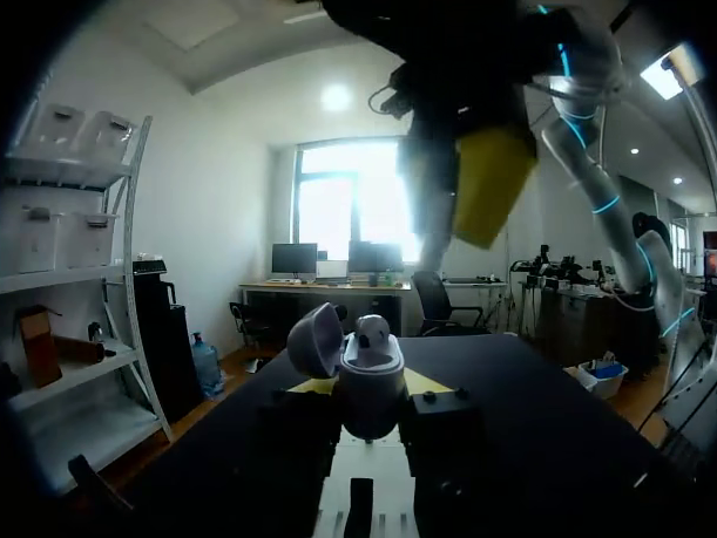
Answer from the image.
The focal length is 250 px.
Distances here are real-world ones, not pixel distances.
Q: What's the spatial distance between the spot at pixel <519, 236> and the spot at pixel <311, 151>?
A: 2.764 metres.
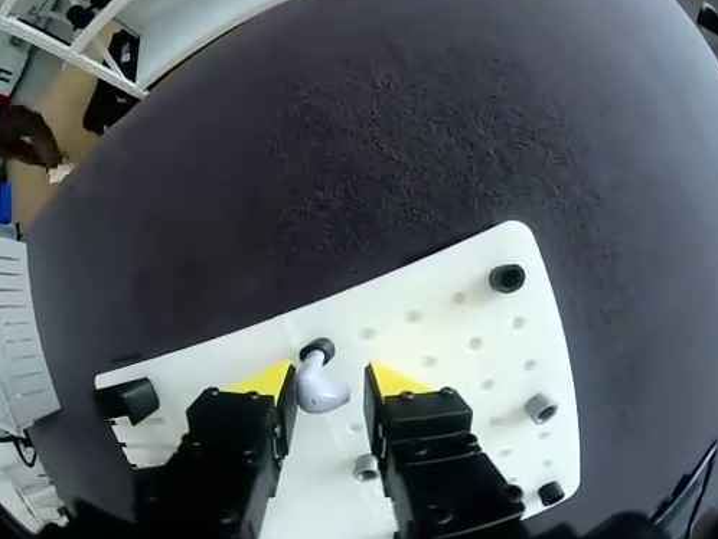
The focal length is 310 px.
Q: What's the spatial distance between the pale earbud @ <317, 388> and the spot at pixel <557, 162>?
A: 0.139 metres.
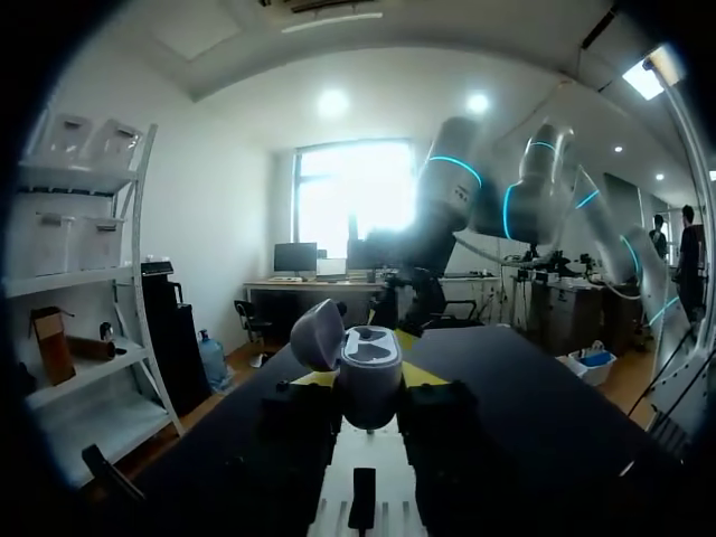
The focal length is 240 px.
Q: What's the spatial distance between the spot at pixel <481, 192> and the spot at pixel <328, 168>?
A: 2.818 metres.
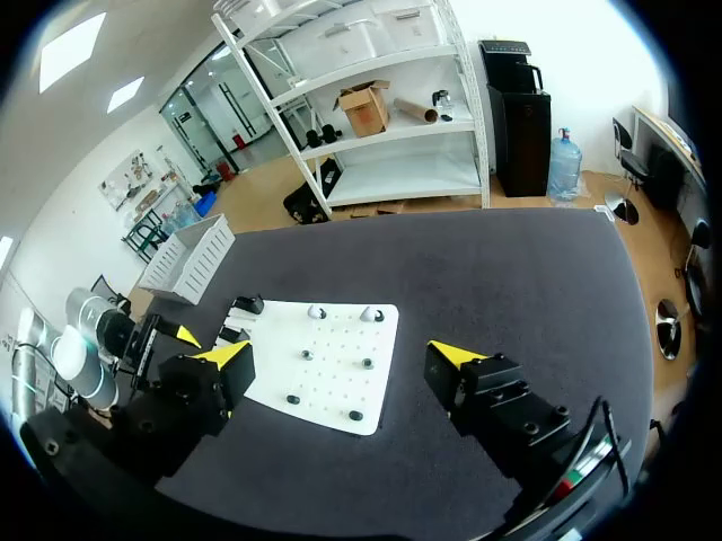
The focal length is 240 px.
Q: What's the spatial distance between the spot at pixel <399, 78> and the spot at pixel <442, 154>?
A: 0.670 metres.
